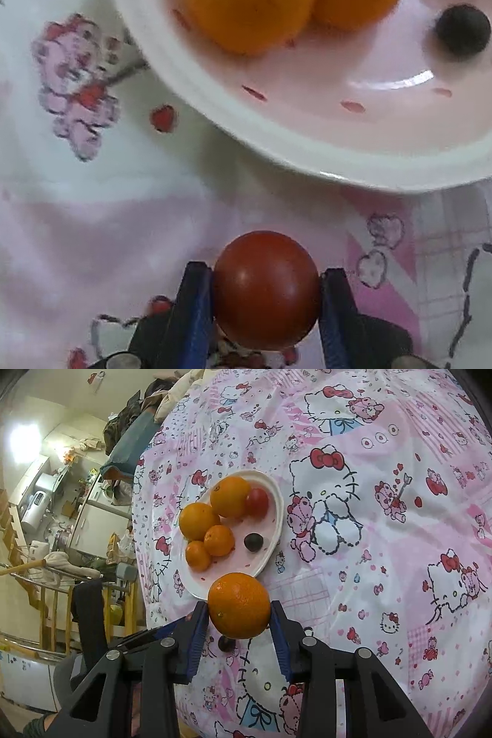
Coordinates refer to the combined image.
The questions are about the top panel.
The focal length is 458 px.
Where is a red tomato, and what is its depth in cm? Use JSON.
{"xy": [265, 288], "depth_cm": 11.1}
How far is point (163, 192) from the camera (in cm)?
14.5
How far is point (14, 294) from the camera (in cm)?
12.6
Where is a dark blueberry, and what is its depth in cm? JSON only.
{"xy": [462, 29], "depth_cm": 16.7}
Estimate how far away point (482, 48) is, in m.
0.171
